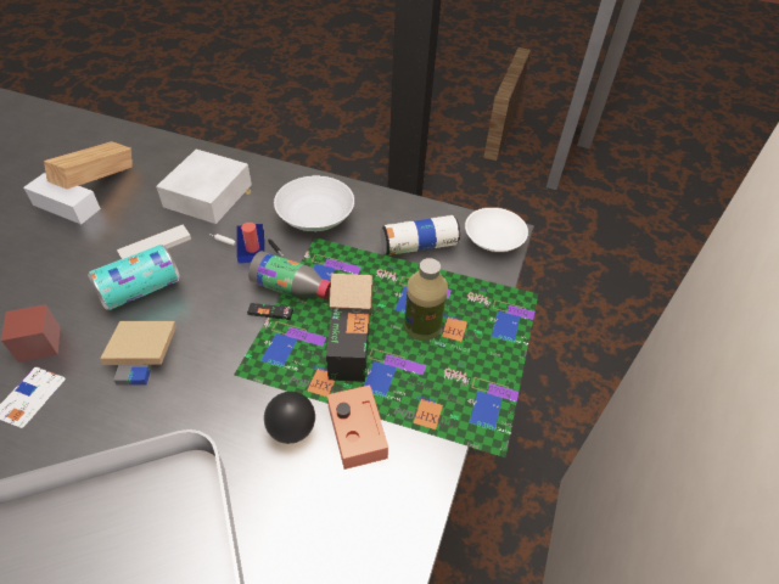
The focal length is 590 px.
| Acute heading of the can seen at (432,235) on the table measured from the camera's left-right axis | 14 degrees |
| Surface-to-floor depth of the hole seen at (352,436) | 10 mm |
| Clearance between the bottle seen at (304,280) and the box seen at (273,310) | 17 mm |
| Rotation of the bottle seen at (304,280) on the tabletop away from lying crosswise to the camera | 22 degrees |
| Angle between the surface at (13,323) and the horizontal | 0 degrees |
